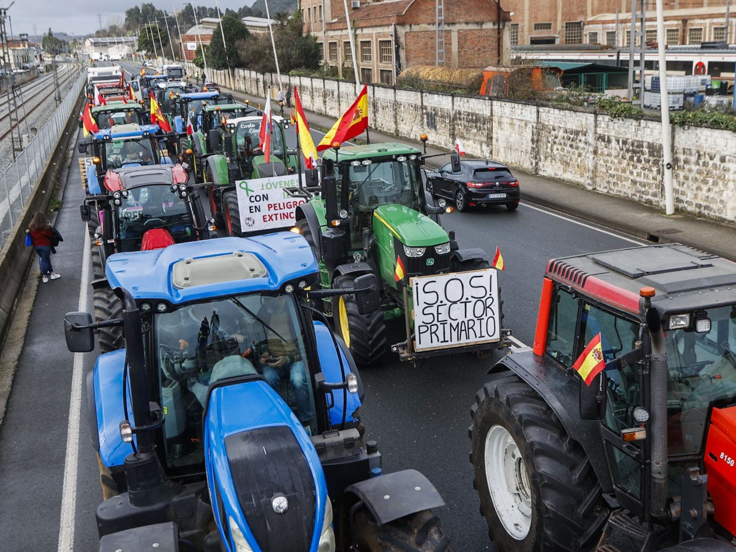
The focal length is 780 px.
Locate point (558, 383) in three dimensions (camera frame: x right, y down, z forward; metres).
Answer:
(1.43, 0.80, 5.82)

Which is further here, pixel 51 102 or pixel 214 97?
pixel 51 102

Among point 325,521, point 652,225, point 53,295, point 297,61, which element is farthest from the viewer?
point 297,61

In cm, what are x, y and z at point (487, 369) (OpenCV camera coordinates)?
(157, 122, 1023)

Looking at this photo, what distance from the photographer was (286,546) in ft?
13.8

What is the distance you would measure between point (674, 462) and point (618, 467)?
437 mm

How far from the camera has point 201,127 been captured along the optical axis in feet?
80.3

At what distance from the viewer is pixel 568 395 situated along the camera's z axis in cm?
569

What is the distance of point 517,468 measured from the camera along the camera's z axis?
6151 millimetres

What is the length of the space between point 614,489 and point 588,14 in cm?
7576

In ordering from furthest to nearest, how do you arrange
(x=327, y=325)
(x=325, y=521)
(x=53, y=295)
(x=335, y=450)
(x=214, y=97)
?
1. (x=214, y=97)
2. (x=53, y=295)
3. (x=327, y=325)
4. (x=335, y=450)
5. (x=325, y=521)

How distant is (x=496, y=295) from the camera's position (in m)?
9.85

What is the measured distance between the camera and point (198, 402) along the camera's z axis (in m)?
5.46

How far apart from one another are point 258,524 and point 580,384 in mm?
2074

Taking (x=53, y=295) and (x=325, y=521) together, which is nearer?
(x=325, y=521)

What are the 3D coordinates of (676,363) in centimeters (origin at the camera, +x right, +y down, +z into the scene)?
(192, 54, 483)

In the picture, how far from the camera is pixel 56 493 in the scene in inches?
310

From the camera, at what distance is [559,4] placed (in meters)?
73.2

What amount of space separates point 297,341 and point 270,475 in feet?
4.71

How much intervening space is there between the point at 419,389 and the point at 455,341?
757 mm

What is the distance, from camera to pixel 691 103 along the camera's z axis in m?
19.5

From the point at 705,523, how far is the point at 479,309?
535 cm

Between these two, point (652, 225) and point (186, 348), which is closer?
point (186, 348)
